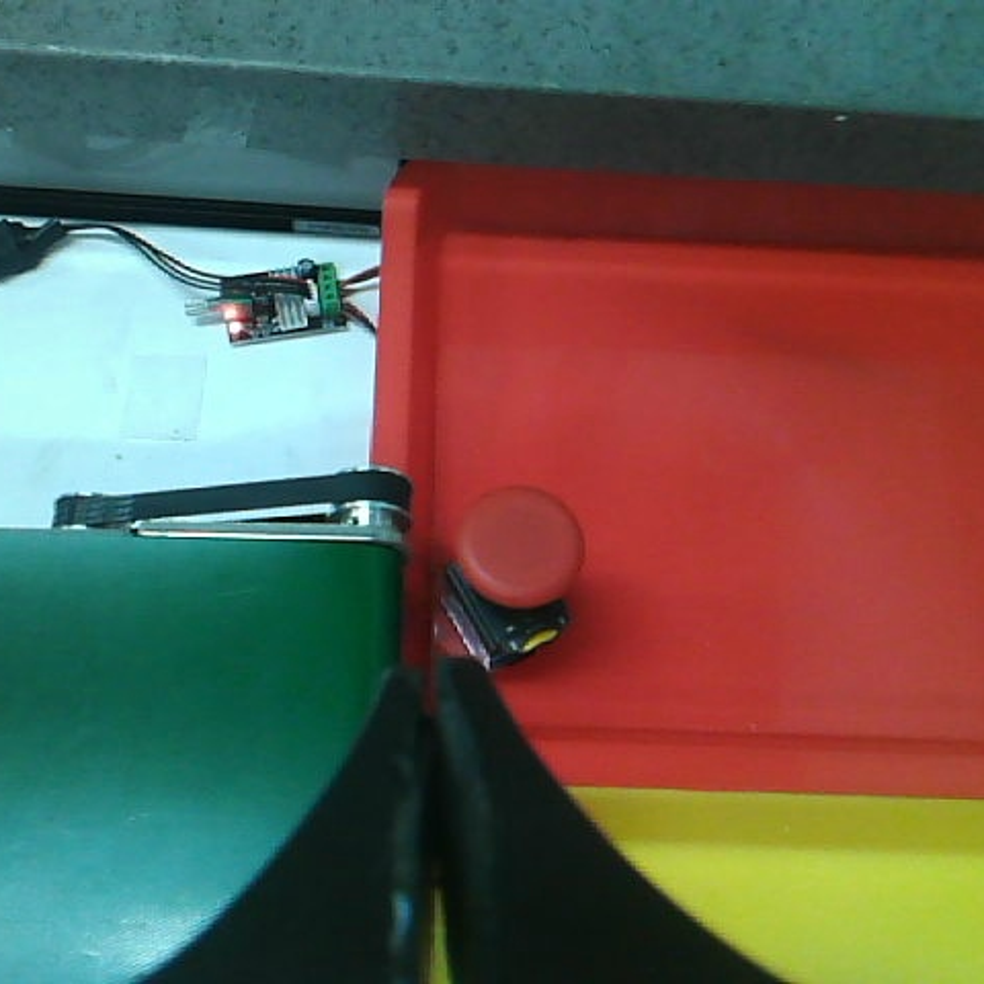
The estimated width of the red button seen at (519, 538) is 35 mm.
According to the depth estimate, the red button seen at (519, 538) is 293 mm from the camera.
